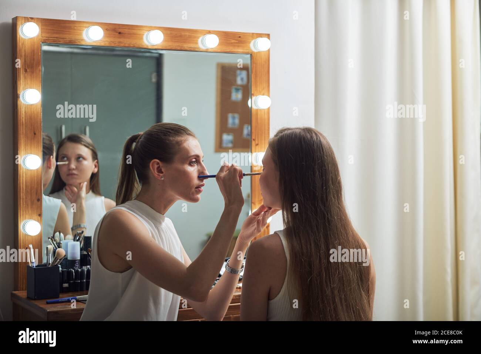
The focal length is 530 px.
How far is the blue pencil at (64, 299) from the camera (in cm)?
163.4
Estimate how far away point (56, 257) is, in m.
1.697
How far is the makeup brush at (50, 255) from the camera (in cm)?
173.9
